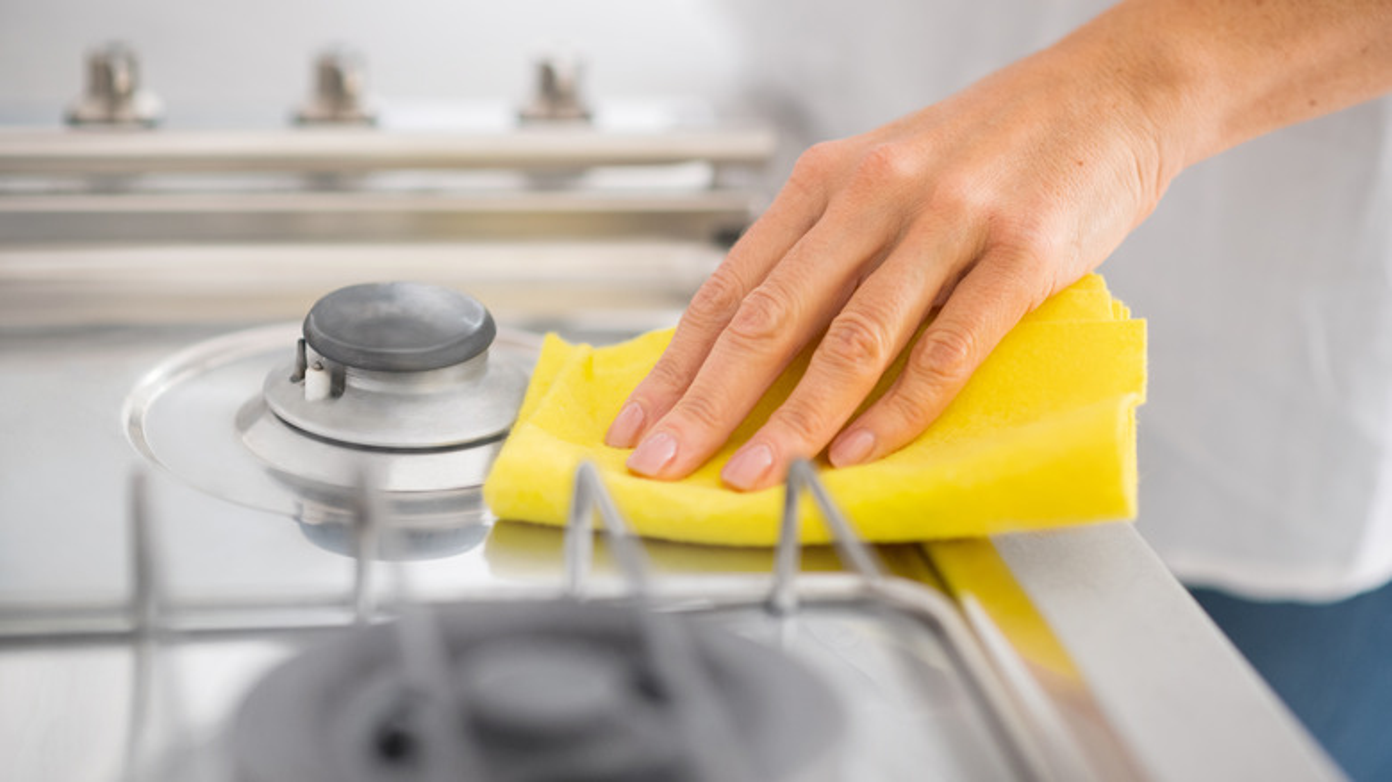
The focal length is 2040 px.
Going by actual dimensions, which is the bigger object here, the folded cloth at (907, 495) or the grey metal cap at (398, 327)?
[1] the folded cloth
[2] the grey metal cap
1
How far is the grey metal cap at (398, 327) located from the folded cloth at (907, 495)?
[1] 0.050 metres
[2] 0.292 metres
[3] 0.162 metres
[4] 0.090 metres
3
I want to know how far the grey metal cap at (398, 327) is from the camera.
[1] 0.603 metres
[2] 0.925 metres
1
